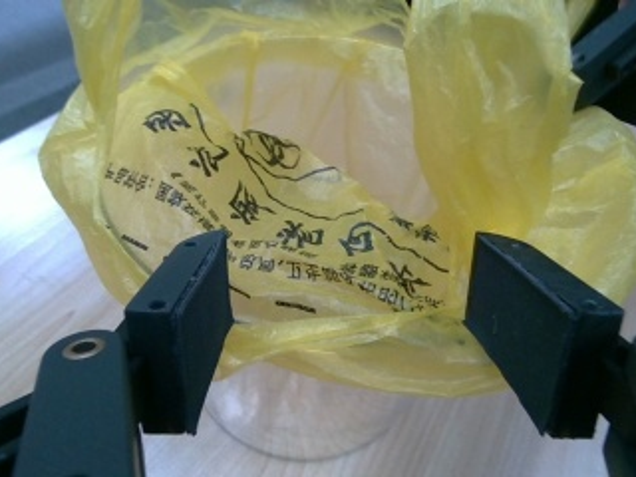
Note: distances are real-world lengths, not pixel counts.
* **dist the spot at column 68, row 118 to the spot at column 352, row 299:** 11.3 centimeters
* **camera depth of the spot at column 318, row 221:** 14.5 centimeters
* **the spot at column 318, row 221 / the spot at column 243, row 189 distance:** 2.8 centimeters
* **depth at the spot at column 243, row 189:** 14.7 centimeters
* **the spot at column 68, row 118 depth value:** 14.4 centimeters
